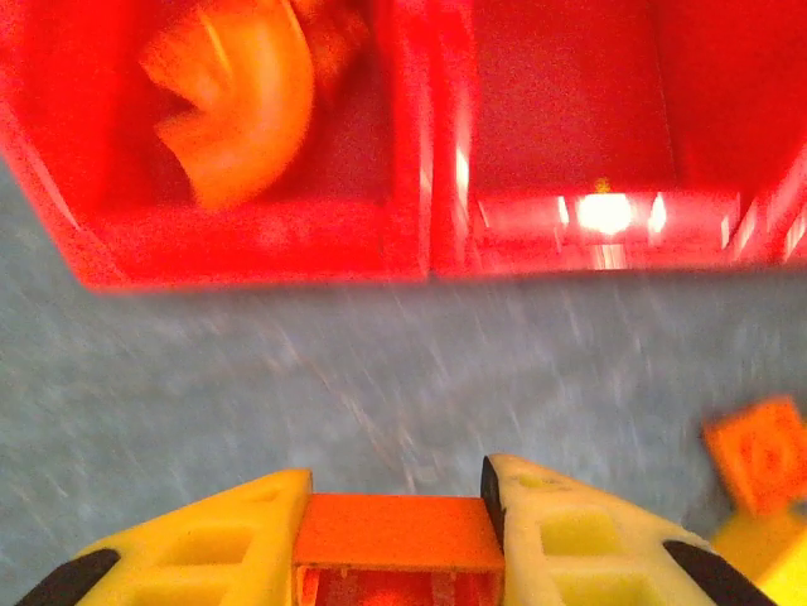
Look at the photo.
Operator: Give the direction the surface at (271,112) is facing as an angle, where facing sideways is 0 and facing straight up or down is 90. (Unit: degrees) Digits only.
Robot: 69
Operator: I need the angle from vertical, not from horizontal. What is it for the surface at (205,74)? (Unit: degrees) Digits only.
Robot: 56
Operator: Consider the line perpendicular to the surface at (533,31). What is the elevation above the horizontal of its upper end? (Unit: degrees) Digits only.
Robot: 90
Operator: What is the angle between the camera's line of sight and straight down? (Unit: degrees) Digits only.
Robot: 9
